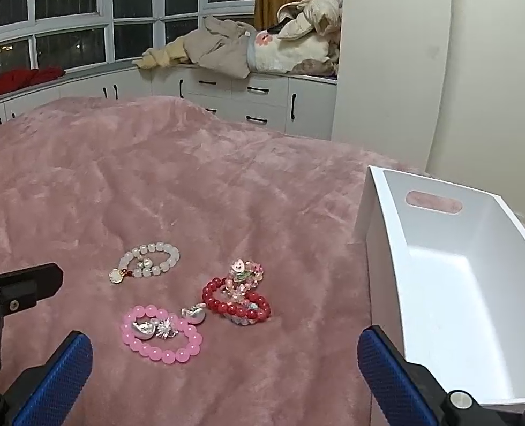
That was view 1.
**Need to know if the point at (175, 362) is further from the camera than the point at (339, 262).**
No.

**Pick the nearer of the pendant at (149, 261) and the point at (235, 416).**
The point at (235, 416).

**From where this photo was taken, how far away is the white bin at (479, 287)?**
13.0 inches.

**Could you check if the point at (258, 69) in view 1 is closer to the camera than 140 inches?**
Yes.

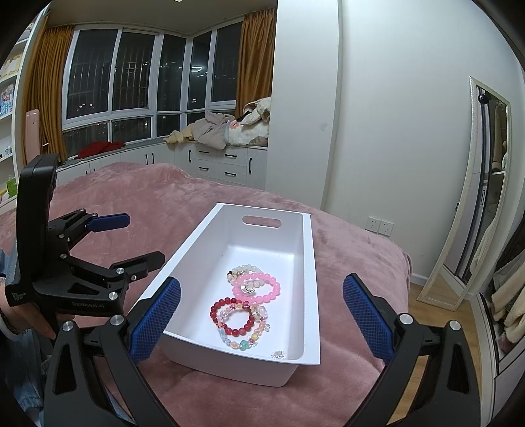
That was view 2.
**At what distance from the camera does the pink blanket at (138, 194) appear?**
24.5 inches.

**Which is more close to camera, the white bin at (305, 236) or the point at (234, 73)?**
The white bin at (305, 236).

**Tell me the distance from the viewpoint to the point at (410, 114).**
30.0 inches.

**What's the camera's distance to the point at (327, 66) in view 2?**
31.1 inches.

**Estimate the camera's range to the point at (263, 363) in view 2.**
5.5 inches.

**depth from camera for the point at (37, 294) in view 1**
4.9 inches.

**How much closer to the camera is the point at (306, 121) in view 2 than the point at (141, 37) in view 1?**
60.5 inches.

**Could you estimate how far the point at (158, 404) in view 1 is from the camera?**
8.2 inches.

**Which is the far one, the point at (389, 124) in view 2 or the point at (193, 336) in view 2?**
The point at (389, 124) in view 2.

